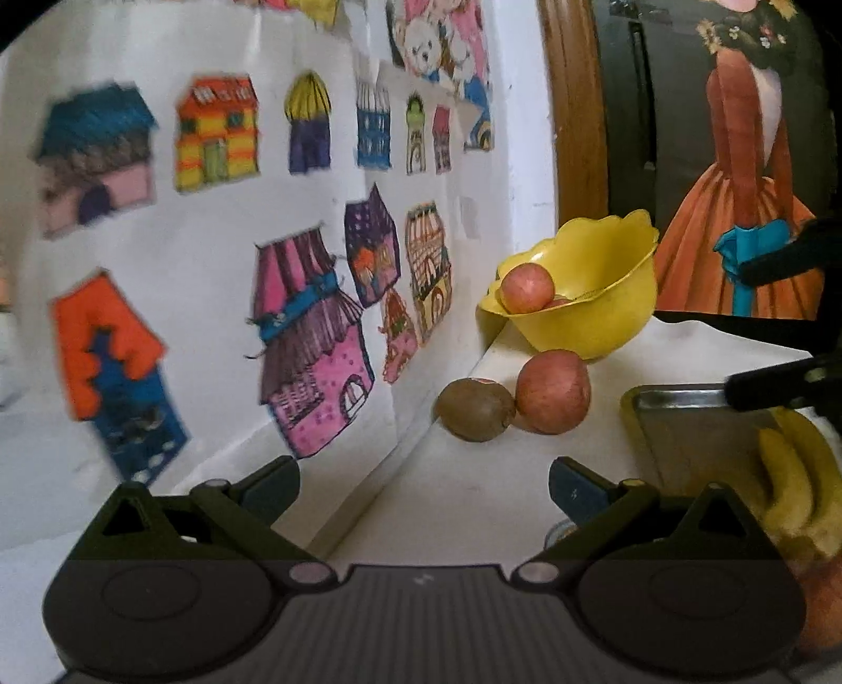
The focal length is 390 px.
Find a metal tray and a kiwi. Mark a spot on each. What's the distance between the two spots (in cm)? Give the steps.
Metal tray: pixel (683, 415), depth ≈ 31.2 cm
Kiwi: pixel (475, 411), depth ≈ 30.5 cm
Gap in the image plane ≈ 20.8 cm
Depth gap = 31.2 − 30.5 = 0.7 cm
Straight-line distance = √(gap in the image plane² + depth gap²) = √(20.8² + 0.7²) = 20.8 cm
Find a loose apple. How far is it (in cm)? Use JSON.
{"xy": [553, 392], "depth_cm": 29.0}
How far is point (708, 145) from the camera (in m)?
0.550
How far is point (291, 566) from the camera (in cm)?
6.1
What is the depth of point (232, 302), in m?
0.147
